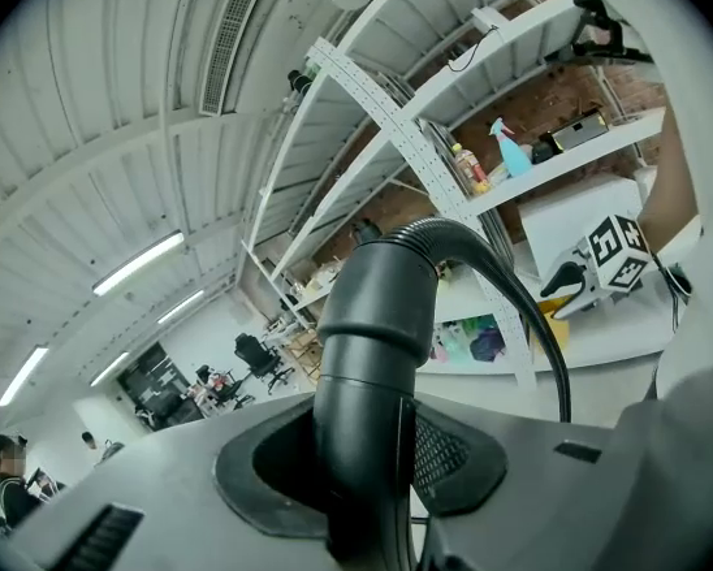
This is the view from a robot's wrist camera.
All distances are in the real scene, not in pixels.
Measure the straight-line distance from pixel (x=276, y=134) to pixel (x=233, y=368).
5.57 meters
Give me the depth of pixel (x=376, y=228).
1.16 meters
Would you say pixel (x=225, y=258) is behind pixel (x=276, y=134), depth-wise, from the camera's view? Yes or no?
yes
